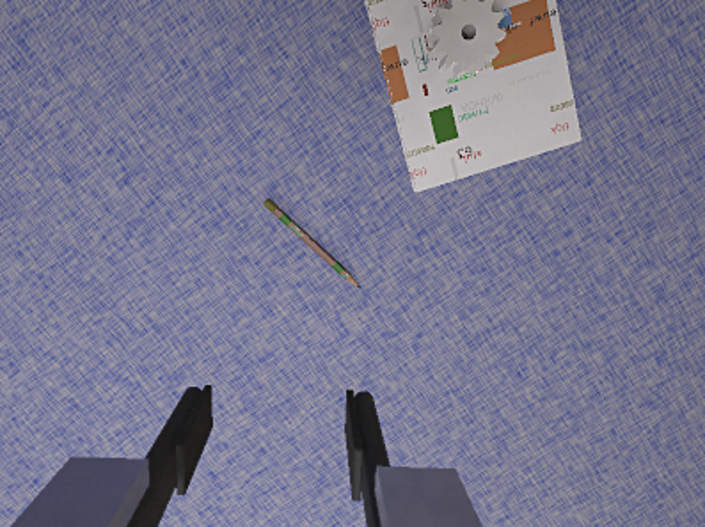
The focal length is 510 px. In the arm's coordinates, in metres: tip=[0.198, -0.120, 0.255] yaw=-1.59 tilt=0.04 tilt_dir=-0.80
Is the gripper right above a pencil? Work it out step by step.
Pencil: pixel (309, 240)
Where the gripper would land: (295, 263)
Offset right in the image ~ 0.013 m
Offset up in the image ~ 0.021 m
Image right, in the arm's axes = (cos(yaw), sin(yaw)) = (cos(-1.59), sin(-1.59)) = (-0.019, -1.000)
Image up, in the arm's axes = (-sin(yaw), cos(yaw)) = (1.000, -0.019)
Move = offset right * image right + offset up * image up = 0.013 * (-0.019, -1.000) + 0.021 * (1.000, -0.019) = (0.021, -0.013) m
Target = tip + move = (0.198, -0.120) + (0.021, -0.013) = (0.219, -0.133) m
Length of the move = sqrt(0.021**2 + (-0.013)**2) = 0.025 m
Lined up (within 0.02 m)? 0.025 >= 0.02, so no
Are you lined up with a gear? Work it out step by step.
Gear: pixel (476, 31)
Where the gripper would land: (295, 263)
Offset right in the image ~ 0.133 m
Offset up in the image ~ 0.182 m
Image right, in the arm's axes = (cos(yaw), sin(yaw)) = (cos(-1.59), sin(-1.59)) = (-0.019, -1.000)
Image up, in the arm's axes = (-sin(yaw), cos(yaw)) = (1.000, -0.019)
Move = offset right * image right + offset up * image up = 0.133 * (-0.019, -1.000) + 0.182 * (1.000, -0.019) = (0.179, -0.136) m
Target = tip + move = (0.198, -0.120) + (0.179, -0.136) = (0.377, -0.256) m
Length of the move = sqrt(0.179**2 + (-0.136)**2) = 0.225 m
Lined up (within 0.02 m)? 0.225 >= 0.02, so no
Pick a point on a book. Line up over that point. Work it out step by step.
Book: pixel (483, 102)
Where the gripper would land: (295, 263)
Offset right in the image ~ 0.149 m
Offset up in the image ~ 0.135 m
Image right, in the arm's axes = (cos(yaw), sin(yaw)) = (cos(-1.59), sin(-1.59)) = (-0.019, -1.000)
Image up, in the arm's axes = (-sin(yaw), cos(yaw)) = (1.000, -0.019)
Move = offset right * image right + offset up * image up = 0.149 * (-0.019, -1.000) + 0.135 * (1.000, -0.019) = (0.132, -0.152) m
Target = tip + move = (0.198, -0.120) + (0.132, -0.152) = (0.330, -0.272) m
Length of the move = sqrt(0.132**2 + (-0.152)**2) = 0.201 m
Lined up before moving (within 0.02 m)? 0.201 >= 0.02, so no
